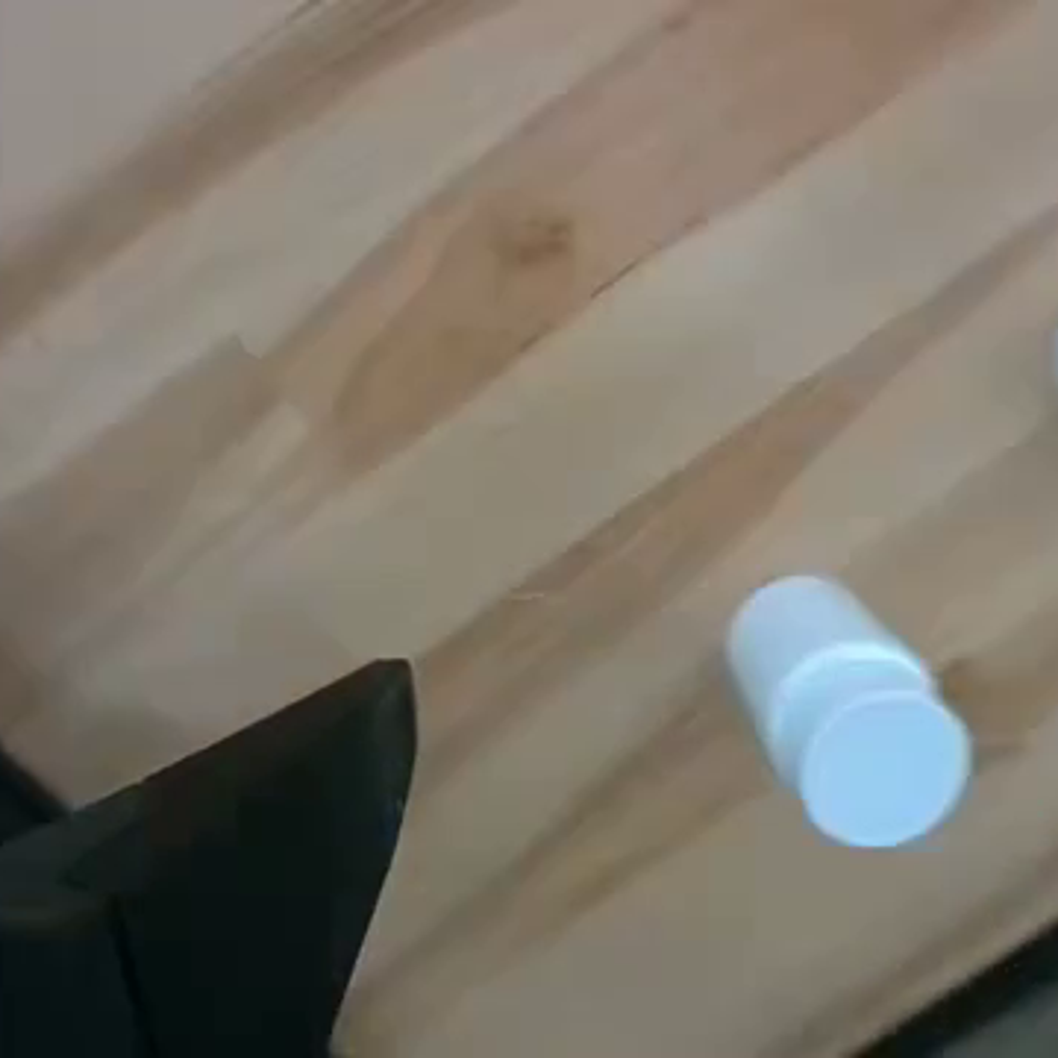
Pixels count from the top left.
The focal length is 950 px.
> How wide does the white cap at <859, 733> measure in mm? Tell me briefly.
Looks like 40 millimeters.
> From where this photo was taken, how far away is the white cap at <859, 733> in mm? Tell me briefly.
It's roughly 197 millimeters from the lens.
